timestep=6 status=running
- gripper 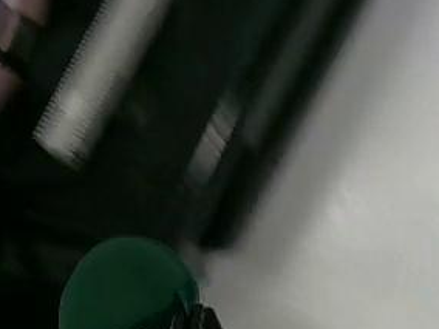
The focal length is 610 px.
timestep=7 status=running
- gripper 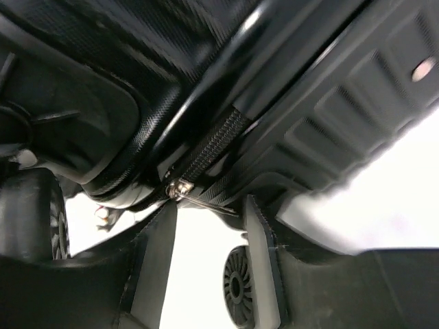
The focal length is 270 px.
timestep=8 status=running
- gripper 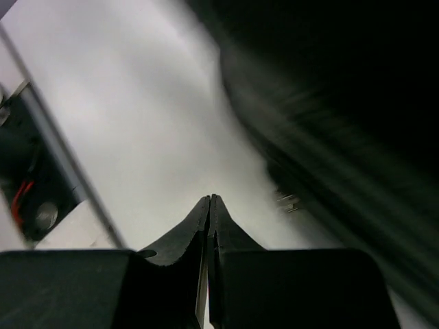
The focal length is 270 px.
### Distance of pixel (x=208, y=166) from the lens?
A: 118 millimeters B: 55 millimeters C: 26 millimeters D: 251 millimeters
D

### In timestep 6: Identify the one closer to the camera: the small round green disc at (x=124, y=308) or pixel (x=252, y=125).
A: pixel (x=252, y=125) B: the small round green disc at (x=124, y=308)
B

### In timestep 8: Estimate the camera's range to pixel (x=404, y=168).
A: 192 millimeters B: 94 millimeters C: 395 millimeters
A

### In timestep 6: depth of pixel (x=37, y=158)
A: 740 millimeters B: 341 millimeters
B

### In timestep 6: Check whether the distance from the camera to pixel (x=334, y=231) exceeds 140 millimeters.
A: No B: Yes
B

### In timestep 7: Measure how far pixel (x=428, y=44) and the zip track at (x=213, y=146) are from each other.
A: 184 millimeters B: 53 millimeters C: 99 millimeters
C

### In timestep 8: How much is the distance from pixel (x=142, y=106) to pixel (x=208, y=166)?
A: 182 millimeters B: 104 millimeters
B

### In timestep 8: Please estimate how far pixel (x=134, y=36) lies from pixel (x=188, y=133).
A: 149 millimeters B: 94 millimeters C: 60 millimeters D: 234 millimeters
A

